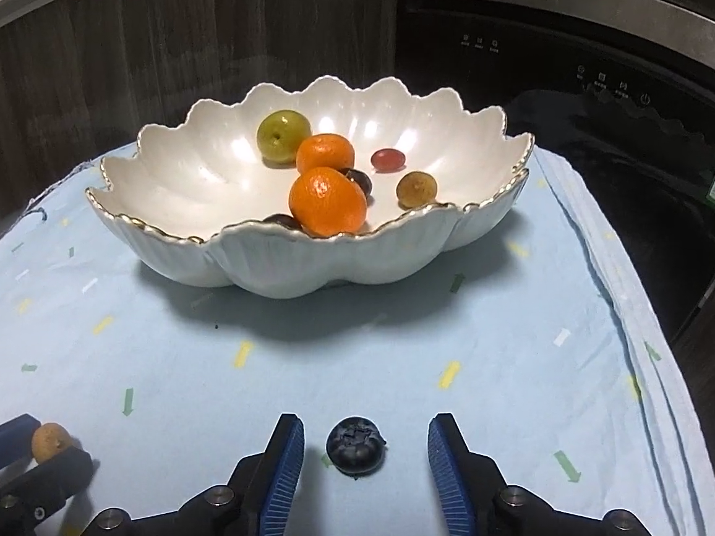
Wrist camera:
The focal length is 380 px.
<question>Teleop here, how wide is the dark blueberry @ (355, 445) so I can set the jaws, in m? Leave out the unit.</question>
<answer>0.021</answer>
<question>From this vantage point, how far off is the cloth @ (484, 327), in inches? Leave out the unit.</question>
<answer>7.2</answer>
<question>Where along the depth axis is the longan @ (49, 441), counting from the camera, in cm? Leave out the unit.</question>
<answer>11.5</answer>
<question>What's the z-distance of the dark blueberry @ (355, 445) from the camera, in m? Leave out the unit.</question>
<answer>0.131</answer>
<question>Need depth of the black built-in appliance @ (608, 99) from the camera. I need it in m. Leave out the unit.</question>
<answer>0.294</answer>
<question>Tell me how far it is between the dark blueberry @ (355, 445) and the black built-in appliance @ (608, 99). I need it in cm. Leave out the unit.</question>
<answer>41.8</answer>
